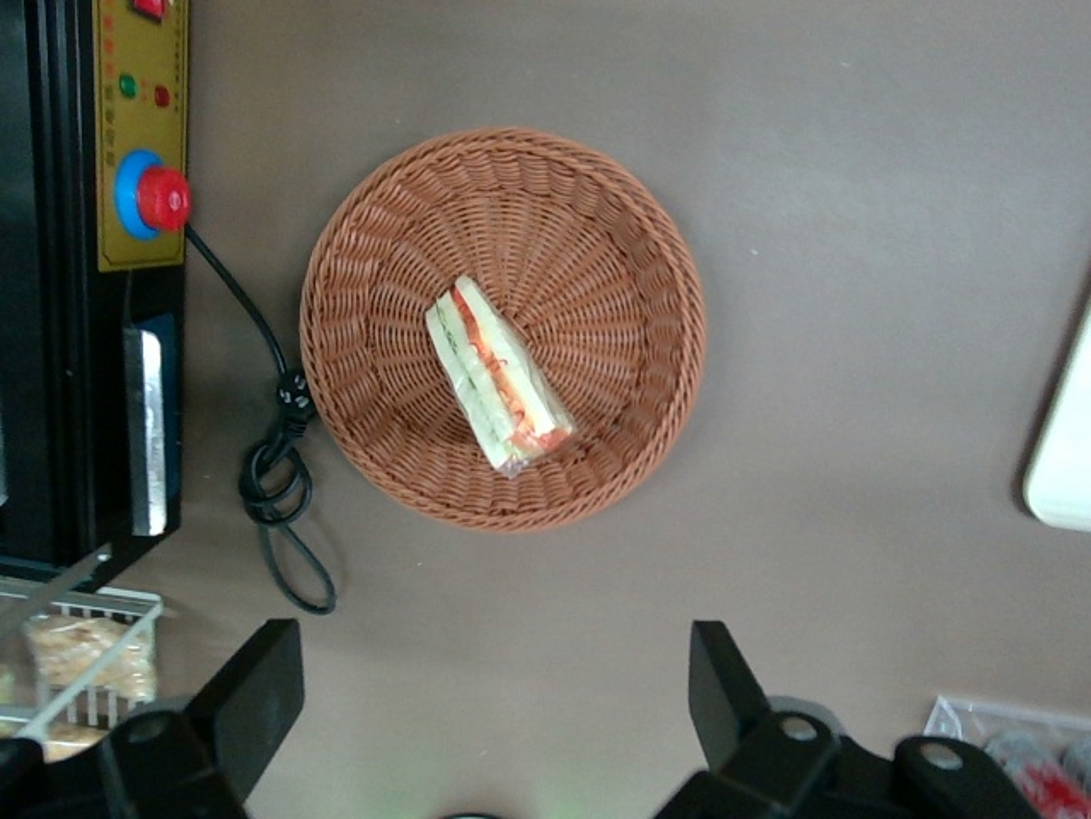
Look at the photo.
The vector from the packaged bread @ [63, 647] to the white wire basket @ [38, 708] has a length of 8.4 cm.
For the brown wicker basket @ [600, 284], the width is 29.0 cm.
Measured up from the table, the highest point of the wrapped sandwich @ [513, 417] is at 12.9 cm.
